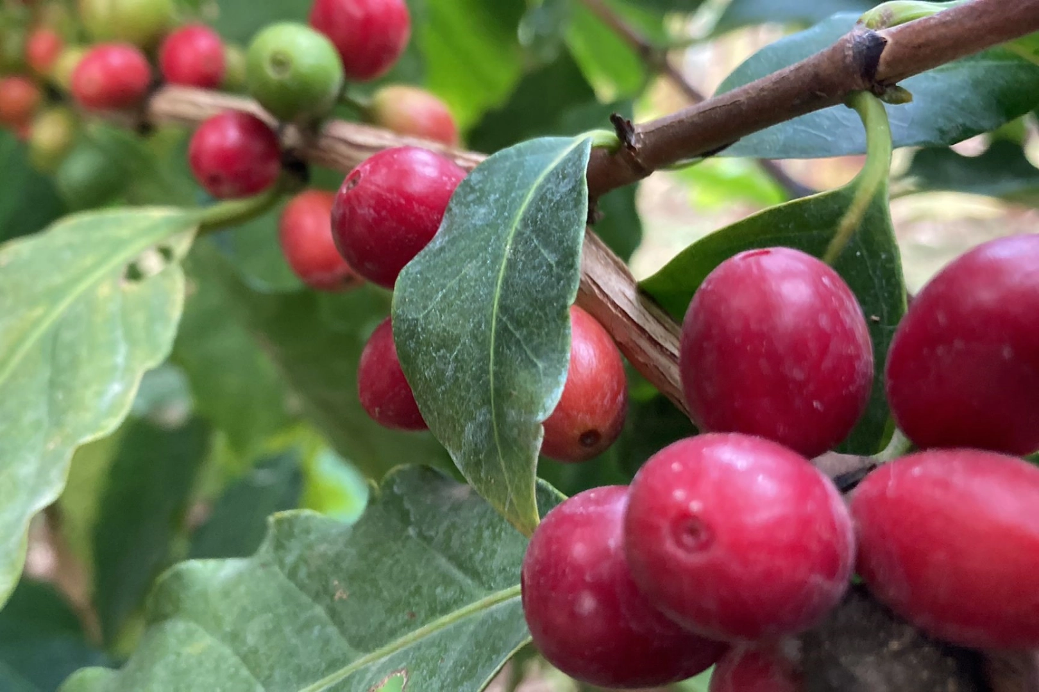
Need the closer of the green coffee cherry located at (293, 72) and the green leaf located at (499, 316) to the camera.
The green leaf is closer to the camera.

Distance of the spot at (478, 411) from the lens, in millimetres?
About 93 mm.

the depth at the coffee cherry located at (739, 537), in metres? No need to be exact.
Looks like 0.07 m.

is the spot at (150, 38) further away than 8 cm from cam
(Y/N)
Y

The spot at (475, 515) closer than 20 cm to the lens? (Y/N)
Y

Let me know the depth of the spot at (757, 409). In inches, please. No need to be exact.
Estimated at 3 in.

